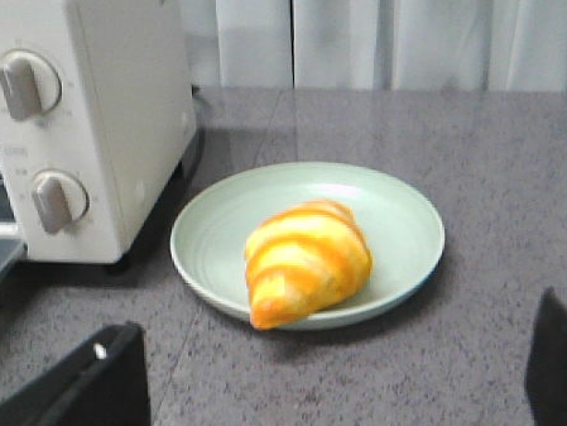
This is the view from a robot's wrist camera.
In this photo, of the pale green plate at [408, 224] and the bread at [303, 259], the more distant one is the pale green plate.
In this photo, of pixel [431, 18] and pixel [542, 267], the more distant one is pixel [431, 18].
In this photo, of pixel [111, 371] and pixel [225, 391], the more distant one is pixel [225, 391].
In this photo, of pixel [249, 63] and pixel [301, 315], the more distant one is pixel [249, 63].
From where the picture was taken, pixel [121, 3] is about 0.40 meters away.
